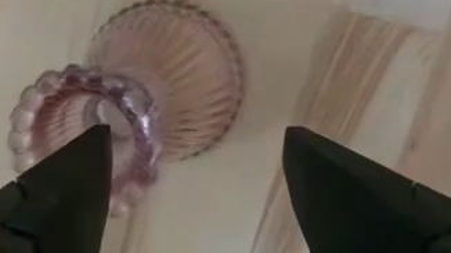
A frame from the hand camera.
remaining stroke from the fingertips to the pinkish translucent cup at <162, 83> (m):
0.098
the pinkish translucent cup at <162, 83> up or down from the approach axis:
down
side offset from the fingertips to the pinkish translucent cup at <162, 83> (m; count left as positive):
+0.009
